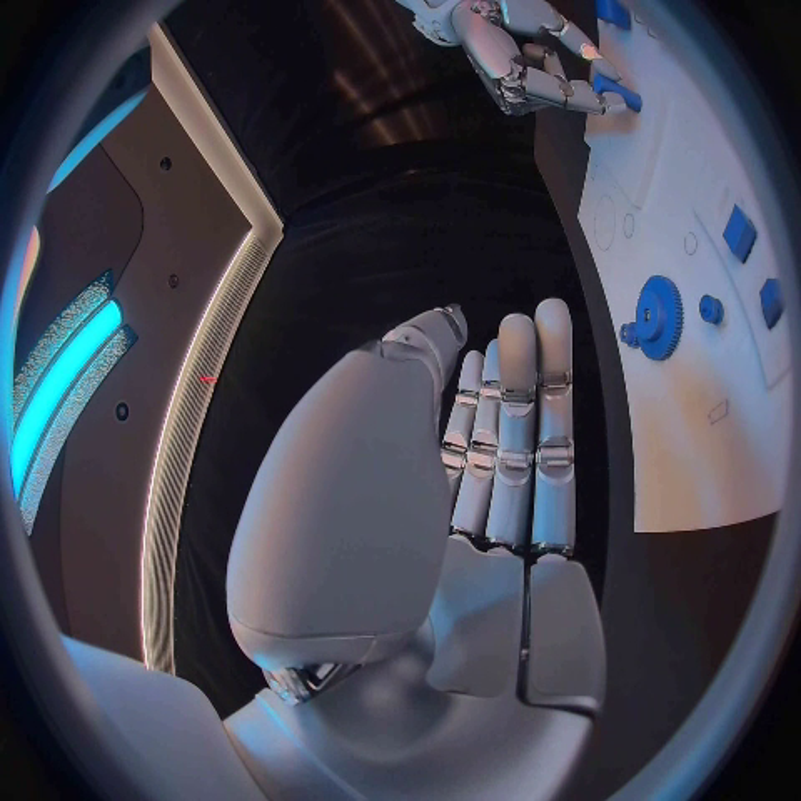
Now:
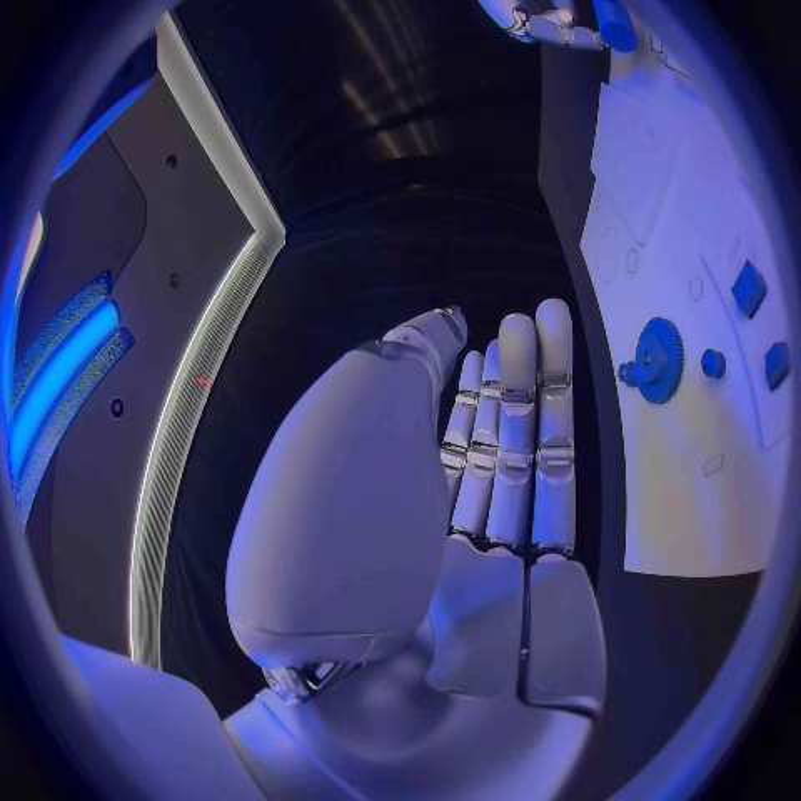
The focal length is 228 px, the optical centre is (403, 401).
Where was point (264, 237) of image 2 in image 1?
[262, 232]
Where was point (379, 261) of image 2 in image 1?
[378, 247]
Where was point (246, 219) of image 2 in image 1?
[242, 215]
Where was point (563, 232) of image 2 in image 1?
[561, 208]
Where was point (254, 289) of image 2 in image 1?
[254, 284]
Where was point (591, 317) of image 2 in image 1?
[591, 286]
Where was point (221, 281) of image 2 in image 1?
[220, 278]
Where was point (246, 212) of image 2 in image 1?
[242, 209]
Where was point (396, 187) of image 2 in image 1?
[392, 174]
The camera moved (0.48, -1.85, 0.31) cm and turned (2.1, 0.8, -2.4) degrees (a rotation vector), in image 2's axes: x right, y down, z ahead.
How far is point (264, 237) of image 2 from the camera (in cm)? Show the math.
In image 1: (262, 232)
Lens distortion: too large to triangulate
Depth ~ 114.4 cm
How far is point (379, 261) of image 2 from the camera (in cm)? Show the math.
In image 1: (378, 247)
Lens distortion: too large to triangulate
Depth ~ 90.5 cm
